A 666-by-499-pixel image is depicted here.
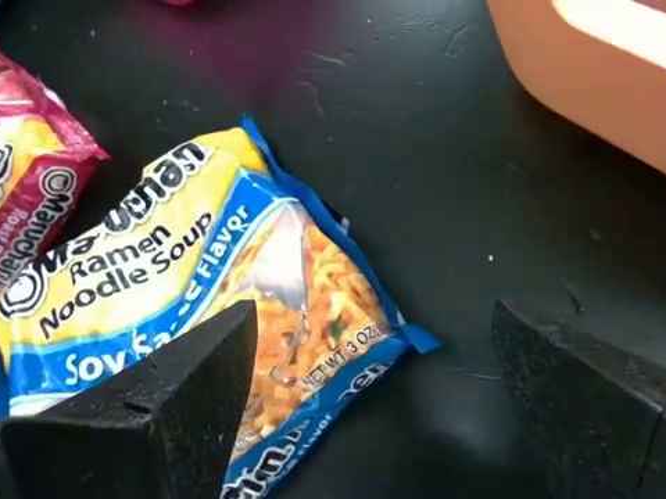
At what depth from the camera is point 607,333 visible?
122mm

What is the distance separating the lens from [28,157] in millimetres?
189

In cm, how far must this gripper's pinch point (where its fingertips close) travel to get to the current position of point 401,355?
3.9

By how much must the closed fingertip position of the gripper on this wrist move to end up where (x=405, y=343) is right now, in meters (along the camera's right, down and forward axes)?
(0.007, 0.009, 0.023)

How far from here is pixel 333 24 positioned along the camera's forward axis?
0.200m

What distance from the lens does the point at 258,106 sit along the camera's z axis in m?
0.204

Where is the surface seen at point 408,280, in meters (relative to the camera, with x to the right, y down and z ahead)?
(0.025, 0.010, 0.151)

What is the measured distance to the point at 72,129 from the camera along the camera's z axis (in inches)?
8.31

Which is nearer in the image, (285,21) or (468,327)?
(468,327)

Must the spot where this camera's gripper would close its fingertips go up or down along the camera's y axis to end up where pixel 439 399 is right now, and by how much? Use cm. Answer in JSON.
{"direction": "down", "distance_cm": 2.7}

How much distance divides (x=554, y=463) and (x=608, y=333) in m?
0.054

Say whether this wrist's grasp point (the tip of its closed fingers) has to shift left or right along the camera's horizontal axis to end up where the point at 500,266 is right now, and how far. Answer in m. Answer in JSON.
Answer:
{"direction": "right", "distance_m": 0.038}

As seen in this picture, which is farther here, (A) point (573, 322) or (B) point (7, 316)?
(B) point (7, 316)

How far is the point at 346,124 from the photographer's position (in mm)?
181

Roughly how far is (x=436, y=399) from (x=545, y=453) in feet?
0.168

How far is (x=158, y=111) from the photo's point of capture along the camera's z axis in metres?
0.232

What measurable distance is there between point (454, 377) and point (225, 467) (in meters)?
0.074

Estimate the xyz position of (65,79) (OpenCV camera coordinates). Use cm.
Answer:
(-16.0, -10.2, 27.7)

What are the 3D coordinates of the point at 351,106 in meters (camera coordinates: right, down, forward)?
(0.008, -0.057, 0.182)

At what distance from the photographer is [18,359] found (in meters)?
0.151

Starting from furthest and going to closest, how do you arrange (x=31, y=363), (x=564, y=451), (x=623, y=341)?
(x=31, y=363) > (x=623, y=341) > (x=564, y=451)

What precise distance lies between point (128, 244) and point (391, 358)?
10.2cm

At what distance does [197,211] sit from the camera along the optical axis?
16.0cm

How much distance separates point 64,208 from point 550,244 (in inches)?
7.81

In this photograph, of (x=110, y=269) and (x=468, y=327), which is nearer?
(x=468, y=327)

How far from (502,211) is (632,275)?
4.0 centimetres

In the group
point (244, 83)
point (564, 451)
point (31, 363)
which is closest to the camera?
point (564, 451)
